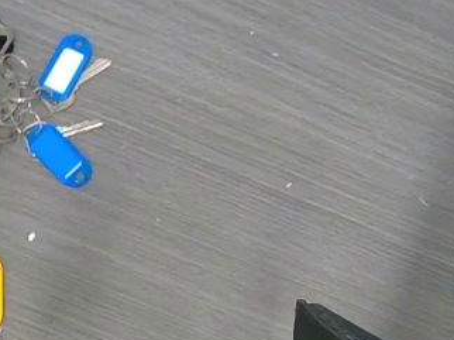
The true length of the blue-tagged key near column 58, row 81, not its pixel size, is 4.8 centimeters.
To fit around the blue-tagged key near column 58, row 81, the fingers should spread 2.2 centimeters.
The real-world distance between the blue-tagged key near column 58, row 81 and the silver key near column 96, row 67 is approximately 2.7 centimeters.
